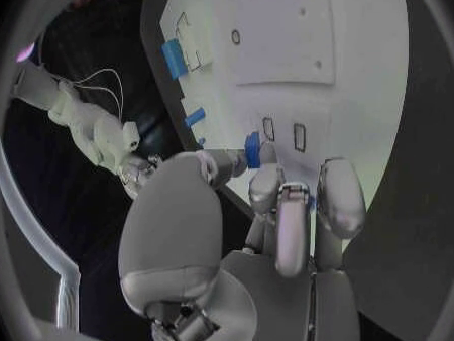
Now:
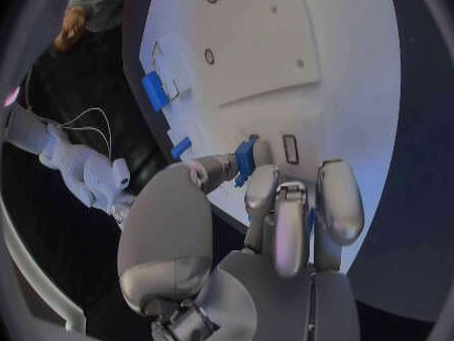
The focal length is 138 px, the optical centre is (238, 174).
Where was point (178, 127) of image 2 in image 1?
[193, 97]
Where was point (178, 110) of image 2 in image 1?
[195, 81]
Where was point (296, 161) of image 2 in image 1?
[302, 149]
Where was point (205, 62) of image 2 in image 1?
[230, 41]
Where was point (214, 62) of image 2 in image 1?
[239, 43]
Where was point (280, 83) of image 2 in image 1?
[299, 77]
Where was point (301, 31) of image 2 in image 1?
[323, 37]
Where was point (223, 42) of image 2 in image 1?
[251, 28]
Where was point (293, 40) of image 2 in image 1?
[315, 43]
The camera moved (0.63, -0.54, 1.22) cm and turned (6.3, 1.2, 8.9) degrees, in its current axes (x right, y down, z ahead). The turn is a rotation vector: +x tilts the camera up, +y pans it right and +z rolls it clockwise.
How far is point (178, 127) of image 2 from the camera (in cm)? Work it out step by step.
Same point in image 1: (193, 97)
Lens distortion: too large to triangulate
Estimated depth ≈ 26.0 cm
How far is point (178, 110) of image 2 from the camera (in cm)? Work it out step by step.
Same point in image 1: (195, 81)
Lens distortion: too large to triangulate
Estimated depth ≈ 22.4 cm
